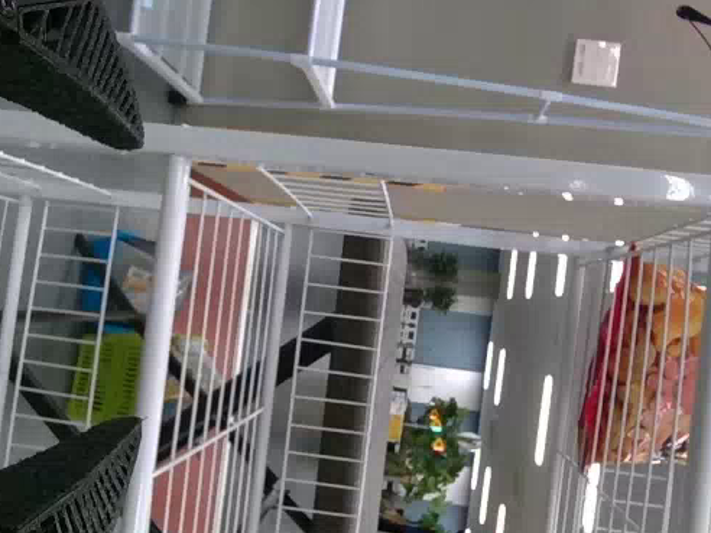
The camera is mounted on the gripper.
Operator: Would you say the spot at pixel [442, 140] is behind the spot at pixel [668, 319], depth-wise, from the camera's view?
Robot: yep
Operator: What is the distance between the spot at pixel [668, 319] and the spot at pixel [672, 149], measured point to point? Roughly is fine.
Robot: 1.3 m
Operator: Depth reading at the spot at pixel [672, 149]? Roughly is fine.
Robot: 1.6 m
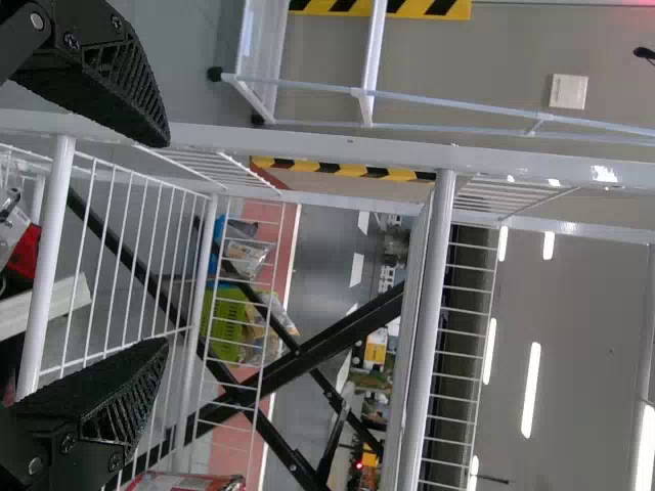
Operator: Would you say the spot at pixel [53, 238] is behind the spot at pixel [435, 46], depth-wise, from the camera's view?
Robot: nope
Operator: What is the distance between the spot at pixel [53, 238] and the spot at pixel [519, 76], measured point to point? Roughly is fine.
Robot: 1.6 m
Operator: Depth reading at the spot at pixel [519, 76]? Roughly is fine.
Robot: 1.5 m
